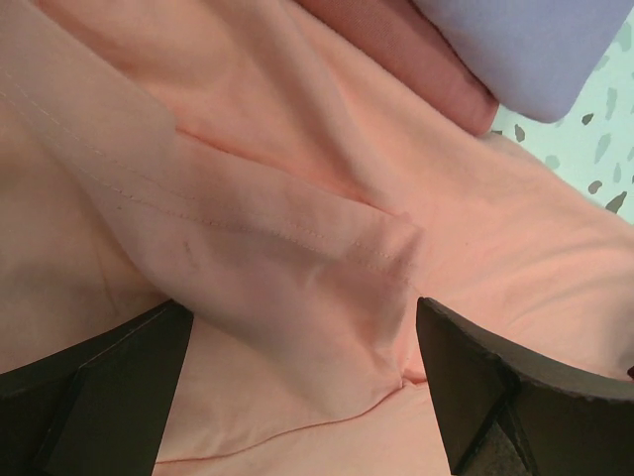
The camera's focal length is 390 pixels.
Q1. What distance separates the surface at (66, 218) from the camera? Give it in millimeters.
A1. 116 mm

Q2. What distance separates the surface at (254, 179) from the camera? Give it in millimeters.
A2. 135 mm

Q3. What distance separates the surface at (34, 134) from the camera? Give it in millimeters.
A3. 106 mm

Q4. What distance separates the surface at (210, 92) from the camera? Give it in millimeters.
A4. 128 mm

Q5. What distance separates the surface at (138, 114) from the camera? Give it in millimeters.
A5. 114 mm

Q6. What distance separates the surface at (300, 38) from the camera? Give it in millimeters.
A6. 119 mm

